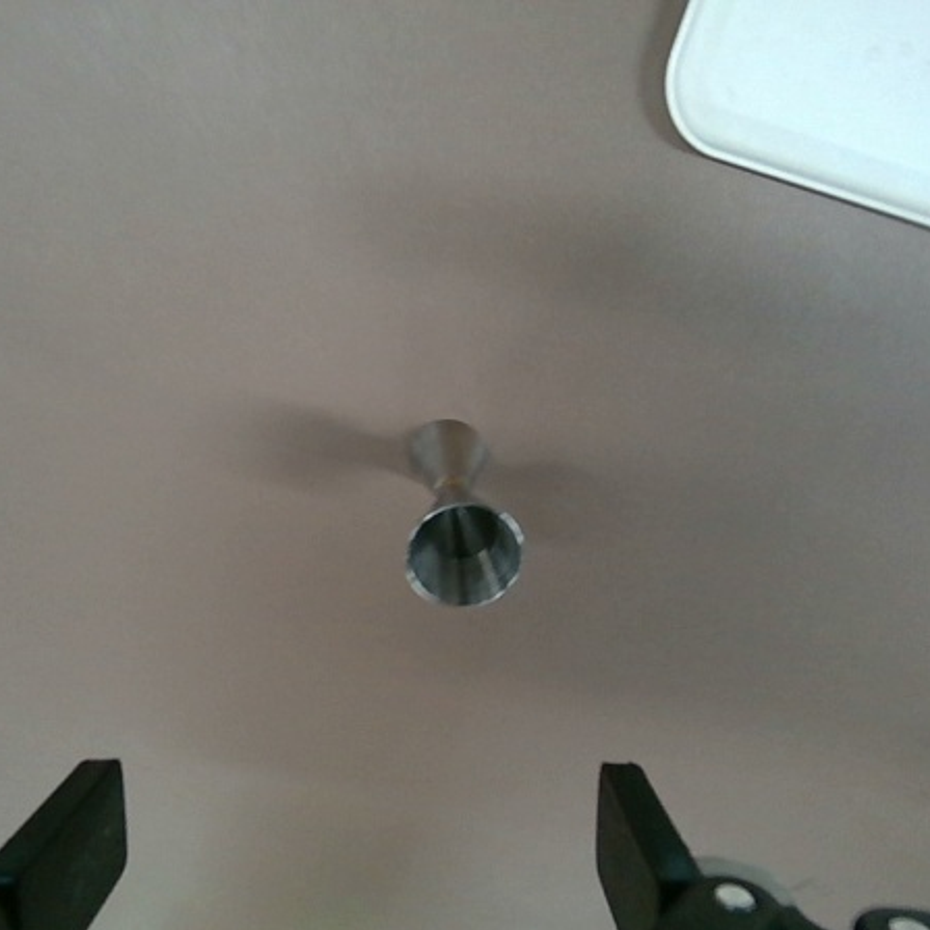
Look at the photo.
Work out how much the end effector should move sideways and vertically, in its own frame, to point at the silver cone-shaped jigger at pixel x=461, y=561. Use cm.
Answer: Shift 3.2cm to the right and 2.3cm up.
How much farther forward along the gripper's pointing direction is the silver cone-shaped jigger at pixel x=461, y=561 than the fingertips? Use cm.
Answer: 18.6cm forward.
